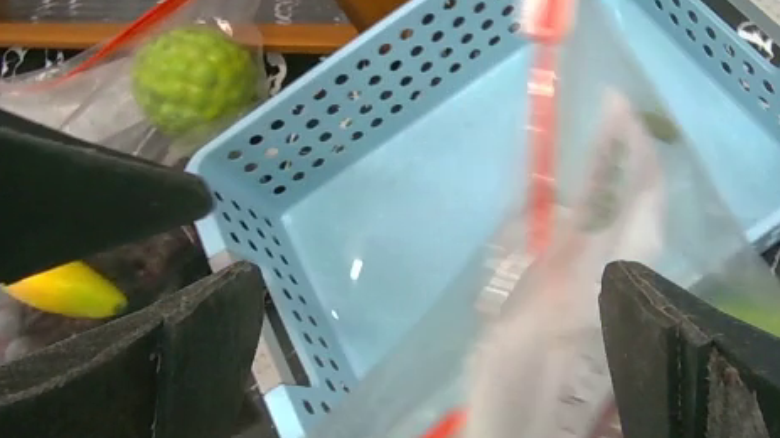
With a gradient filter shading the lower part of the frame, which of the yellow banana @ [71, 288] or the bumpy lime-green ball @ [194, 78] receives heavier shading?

the yellow banana

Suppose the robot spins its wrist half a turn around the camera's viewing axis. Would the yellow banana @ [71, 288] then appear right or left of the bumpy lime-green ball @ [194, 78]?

right

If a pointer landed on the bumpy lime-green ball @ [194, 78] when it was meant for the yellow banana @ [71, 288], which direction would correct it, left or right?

left

